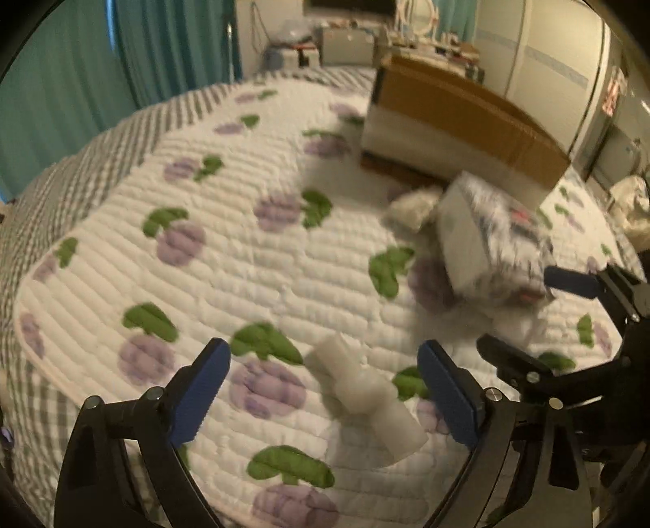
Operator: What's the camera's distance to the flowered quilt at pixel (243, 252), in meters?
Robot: ~0.193 meters
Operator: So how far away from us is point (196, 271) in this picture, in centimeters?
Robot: ~18.3 centimeters
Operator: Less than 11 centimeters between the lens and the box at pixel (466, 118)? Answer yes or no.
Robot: no
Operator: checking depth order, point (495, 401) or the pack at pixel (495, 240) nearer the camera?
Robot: point (495, 401)
